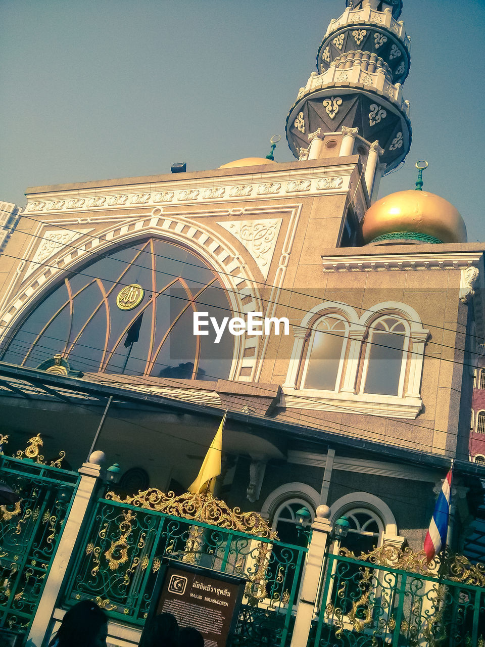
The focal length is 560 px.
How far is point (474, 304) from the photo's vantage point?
458 inches

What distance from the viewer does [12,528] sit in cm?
635

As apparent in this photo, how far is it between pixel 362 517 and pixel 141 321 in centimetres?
698

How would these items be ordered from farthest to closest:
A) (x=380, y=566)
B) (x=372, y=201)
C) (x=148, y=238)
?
(x=372, y=201), (x=148, y=238), (x=380, y=566)

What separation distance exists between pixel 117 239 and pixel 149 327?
324cm

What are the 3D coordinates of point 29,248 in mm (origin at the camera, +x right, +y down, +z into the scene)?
(-6294, -2212, 16438)

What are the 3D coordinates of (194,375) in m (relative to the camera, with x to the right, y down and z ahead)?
(-1.05, 1.14, 12.31)

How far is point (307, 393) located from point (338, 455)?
1703 mm

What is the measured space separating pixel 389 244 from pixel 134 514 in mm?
8913

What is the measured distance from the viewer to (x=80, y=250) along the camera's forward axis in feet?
51.0

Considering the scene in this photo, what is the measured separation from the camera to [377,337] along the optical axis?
1113 centimetres

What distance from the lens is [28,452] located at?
6.61 metres

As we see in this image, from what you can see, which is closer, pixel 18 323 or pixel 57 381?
pixel 57 381

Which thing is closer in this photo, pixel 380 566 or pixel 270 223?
pixel 380 566

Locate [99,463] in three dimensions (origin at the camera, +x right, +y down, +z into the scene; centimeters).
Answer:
(-166, 163, 649)

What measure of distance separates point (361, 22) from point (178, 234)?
13.0m

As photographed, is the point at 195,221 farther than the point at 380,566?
Yes

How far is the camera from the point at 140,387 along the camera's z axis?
12.4 metres

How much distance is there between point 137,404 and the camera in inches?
393

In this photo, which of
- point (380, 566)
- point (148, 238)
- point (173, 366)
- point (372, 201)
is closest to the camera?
point (380, 566)

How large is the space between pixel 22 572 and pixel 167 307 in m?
8.11

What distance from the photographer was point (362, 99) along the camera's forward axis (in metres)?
18.9

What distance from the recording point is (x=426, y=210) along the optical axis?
13.3 meters
